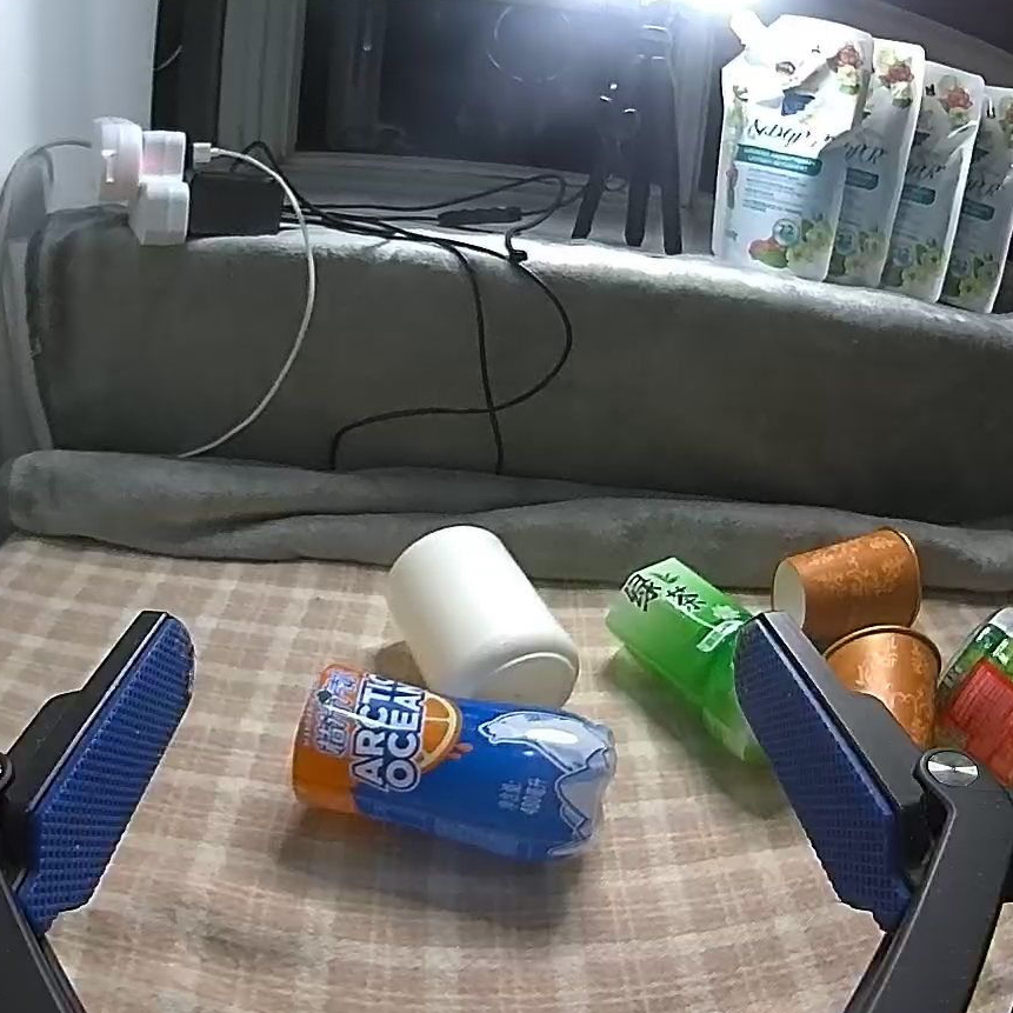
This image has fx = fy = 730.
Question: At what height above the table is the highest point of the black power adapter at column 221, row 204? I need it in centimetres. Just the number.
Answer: 23.2

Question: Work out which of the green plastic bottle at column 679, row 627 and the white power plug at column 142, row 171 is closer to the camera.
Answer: green plastic bottle

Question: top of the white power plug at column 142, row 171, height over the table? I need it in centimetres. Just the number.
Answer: 26.8

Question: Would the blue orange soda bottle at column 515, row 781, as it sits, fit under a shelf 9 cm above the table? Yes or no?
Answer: Yes

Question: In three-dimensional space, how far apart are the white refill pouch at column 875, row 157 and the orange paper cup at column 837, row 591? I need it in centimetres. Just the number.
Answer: 37.3

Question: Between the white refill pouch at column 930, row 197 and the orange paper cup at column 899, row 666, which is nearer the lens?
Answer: orange paper cup

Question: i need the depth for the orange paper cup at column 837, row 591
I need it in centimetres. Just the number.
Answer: 38.8

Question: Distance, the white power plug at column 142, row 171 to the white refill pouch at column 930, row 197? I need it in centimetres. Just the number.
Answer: 63.1

